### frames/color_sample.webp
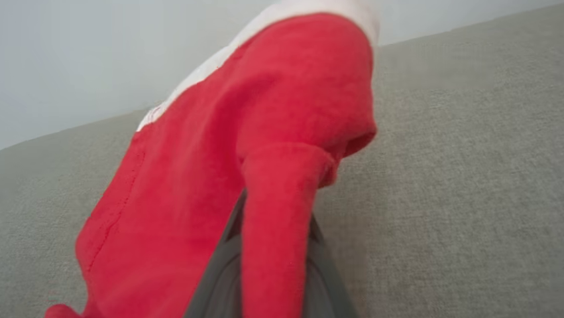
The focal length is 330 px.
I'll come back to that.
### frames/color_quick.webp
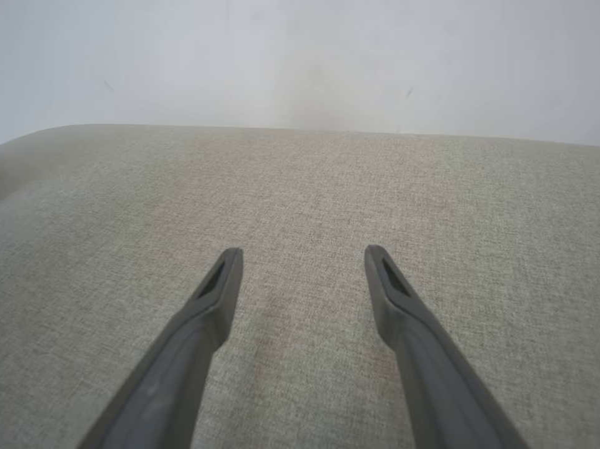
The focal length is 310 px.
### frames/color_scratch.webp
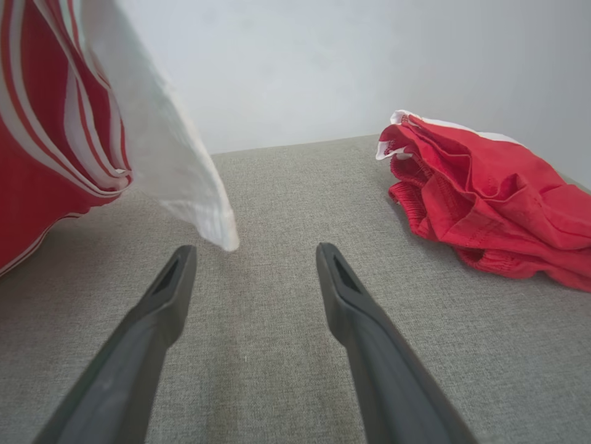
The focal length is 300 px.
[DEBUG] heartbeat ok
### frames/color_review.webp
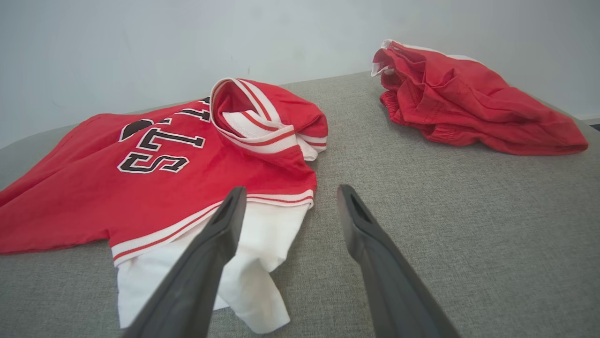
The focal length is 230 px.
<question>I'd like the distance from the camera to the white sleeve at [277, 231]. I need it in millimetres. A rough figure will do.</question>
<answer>157 mm</answer>
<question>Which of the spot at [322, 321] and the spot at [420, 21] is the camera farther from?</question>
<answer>the spot at [420, 21]</answer>
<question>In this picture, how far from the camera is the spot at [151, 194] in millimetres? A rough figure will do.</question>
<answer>199 mm</answer>
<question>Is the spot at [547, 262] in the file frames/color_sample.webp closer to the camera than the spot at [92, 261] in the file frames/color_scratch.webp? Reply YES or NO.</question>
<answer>YES</answer>
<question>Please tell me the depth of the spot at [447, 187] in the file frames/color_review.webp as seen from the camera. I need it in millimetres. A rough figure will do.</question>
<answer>179 mm</answer>
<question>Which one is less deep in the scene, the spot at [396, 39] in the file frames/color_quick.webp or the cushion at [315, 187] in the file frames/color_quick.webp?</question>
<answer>the cushion at [315, 187] in the file frames/color_quick.webp</answer>
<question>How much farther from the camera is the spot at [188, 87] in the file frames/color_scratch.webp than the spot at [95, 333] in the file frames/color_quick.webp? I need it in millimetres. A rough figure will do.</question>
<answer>380 mm</answer>
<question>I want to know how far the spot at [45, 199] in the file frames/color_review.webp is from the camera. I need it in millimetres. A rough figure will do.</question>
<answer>198 mm</answer>
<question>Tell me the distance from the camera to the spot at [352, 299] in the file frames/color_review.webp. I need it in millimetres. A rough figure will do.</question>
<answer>140 mm</answer>
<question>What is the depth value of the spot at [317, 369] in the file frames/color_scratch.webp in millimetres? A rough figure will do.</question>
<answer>157 mm</answer>
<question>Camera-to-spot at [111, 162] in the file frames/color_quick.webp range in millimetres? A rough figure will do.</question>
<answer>257 mm</answer>
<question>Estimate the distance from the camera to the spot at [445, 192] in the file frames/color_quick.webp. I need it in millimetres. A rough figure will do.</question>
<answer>185 mm</answer>
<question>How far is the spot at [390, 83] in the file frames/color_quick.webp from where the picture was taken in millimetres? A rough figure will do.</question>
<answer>423 mm</answer>
